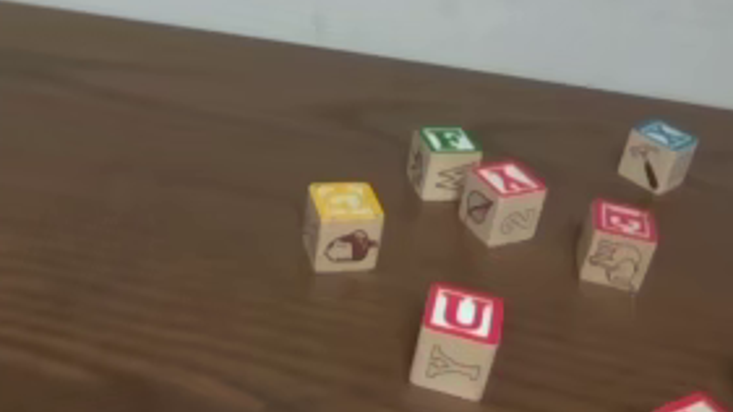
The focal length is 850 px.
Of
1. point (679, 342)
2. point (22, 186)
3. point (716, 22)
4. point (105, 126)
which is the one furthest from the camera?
point (716, 22)

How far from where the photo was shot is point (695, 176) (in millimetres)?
524

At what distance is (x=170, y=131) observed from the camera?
48.1 centimetres

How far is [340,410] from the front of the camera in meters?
0.326

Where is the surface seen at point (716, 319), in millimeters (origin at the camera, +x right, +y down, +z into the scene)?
(165, 53, 406)

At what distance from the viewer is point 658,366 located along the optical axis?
37.3 cm

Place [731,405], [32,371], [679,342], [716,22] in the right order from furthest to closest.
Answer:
[716,22], [679,342], [731,405], [32,371]

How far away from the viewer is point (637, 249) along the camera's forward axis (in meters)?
0.402

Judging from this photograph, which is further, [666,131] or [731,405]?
[666,131]

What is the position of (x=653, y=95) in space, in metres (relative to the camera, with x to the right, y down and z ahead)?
(0.207, -0.080, 0.616)

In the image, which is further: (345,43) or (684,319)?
(345,43)

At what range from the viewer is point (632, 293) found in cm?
41.4

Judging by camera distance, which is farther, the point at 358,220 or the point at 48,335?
the point at 358,220

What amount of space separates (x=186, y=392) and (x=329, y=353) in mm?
61

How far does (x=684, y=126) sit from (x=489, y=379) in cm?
30.8

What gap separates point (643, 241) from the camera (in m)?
0.400

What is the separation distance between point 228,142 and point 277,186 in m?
0.050

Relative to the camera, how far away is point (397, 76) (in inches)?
23.02

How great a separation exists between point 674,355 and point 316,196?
6.84 inches

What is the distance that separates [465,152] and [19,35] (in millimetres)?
318

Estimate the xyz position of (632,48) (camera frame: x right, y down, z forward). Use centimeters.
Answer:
(18.6, -11.1, 59.9)

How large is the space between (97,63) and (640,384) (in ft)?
1.233

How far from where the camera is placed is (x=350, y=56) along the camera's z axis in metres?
0.604
